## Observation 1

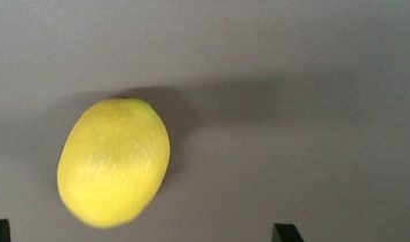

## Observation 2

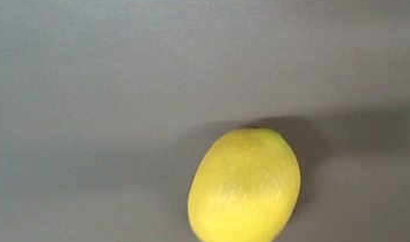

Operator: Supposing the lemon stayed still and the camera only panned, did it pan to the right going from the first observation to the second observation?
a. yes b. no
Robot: b. no
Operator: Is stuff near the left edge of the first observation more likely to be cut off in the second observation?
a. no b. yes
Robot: a. no
